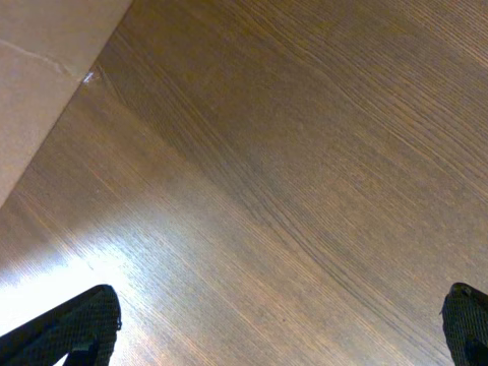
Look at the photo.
**wrist camera: gripper needs up or down to point at the cardboard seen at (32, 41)? Reply in plain English.**
Shift up.

**Is the cardboard to the gripper's left or to its right? Reply in plain English.**
I'm going with left.

**After going 44 centimeters forward, am I still short of the cardboard?**
No.

